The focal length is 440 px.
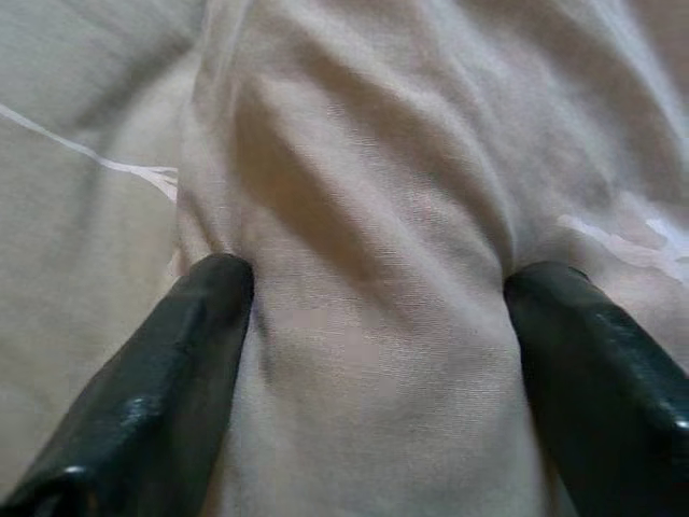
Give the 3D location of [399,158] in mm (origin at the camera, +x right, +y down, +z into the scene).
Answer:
(9, -19, 82)

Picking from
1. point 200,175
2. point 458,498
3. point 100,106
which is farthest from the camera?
point 100,106

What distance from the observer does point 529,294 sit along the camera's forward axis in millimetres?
85

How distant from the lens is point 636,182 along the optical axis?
4.10 inches

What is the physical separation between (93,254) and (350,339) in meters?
0.089

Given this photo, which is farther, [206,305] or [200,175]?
[200,175]

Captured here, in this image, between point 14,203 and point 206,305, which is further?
point 14,203

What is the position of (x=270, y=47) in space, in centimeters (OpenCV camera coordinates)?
(-1.7, -4.4, 8.9)

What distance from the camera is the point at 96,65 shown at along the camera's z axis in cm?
13.6

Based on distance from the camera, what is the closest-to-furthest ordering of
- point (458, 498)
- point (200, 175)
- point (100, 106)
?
point (458, 498)
point (200, 175)
point (100, 106)

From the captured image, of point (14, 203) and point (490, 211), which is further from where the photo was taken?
point (14, 203)

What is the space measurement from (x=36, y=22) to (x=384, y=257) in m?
0.133

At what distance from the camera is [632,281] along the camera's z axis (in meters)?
0.098

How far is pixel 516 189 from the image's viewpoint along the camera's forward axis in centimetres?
9.1

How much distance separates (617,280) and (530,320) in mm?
31

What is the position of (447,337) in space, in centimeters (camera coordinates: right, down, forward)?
(1.7, 1.3, 7.6)

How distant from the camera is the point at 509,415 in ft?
0.250

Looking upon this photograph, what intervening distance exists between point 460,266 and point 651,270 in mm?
52

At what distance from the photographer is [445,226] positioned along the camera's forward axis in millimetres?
82

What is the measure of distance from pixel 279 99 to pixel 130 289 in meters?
0.076

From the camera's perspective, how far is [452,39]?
8.6 centimetres

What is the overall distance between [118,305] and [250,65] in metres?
0.078

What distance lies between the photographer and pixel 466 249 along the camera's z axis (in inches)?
3.26
